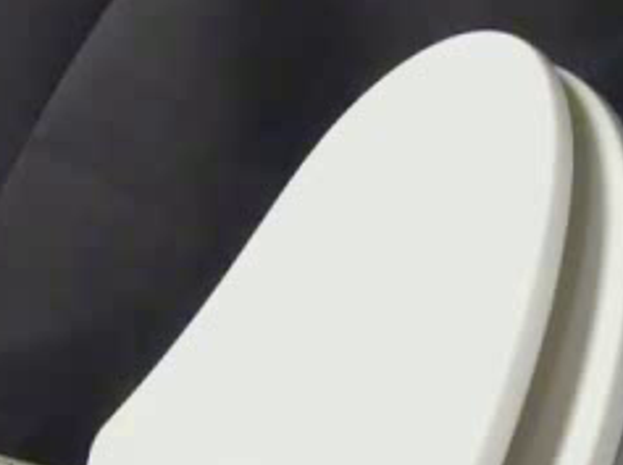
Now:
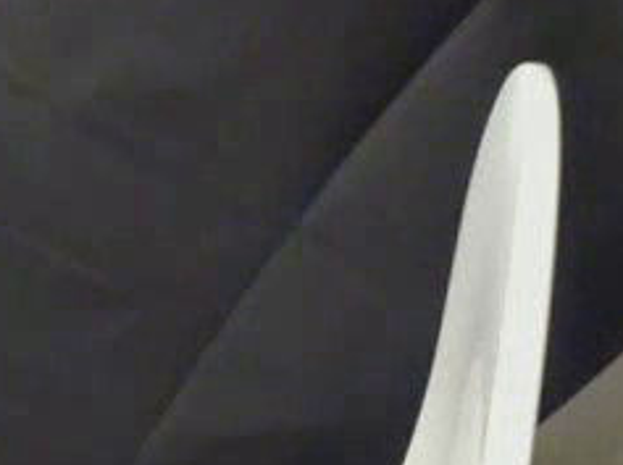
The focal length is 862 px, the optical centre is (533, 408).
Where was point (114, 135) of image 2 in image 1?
out of view
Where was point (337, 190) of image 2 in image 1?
[63, 98]
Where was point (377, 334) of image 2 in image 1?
[122, 245]
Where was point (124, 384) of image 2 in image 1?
out of view
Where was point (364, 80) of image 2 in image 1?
out of view
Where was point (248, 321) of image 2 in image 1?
out of view
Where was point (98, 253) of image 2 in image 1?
out of view
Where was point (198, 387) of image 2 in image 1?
out of view
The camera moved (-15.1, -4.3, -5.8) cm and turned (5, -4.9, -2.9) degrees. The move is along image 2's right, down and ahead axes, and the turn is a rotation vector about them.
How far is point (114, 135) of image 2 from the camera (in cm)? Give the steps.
Match in image 1: out of view, so can't triangulate
Depth ≈ 63.2 cm
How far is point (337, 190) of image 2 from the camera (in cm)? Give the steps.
Match in image 1: (63, 98)
Lens distortion: too large to triangulate
Depth ≈ 69.7 cm
